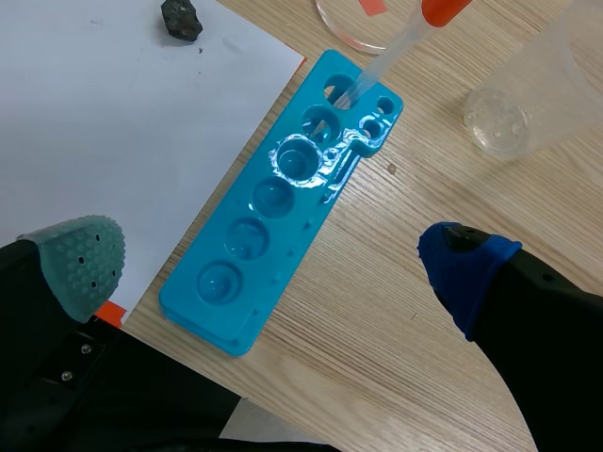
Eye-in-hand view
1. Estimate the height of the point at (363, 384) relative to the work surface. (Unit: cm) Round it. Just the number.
0
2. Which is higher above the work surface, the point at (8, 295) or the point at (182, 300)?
point at (8, 295)
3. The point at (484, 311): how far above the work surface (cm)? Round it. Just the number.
15
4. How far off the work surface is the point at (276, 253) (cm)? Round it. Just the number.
6
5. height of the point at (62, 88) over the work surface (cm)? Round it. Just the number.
0
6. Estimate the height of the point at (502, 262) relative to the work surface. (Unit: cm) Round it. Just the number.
16
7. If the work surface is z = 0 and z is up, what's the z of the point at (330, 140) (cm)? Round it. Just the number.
7
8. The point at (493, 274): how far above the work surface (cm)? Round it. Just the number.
16
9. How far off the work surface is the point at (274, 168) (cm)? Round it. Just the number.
7
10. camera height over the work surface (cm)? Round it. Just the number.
23
